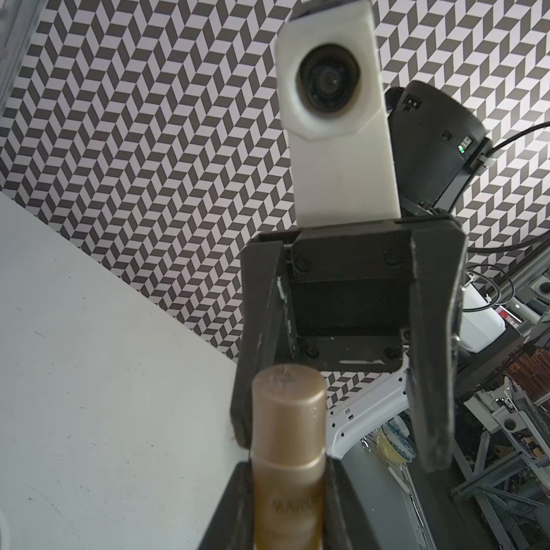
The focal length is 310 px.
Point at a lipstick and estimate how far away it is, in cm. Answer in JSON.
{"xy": [287, 445], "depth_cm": 7.9}
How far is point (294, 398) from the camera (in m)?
0.079
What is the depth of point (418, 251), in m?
0.122
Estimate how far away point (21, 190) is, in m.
0.652
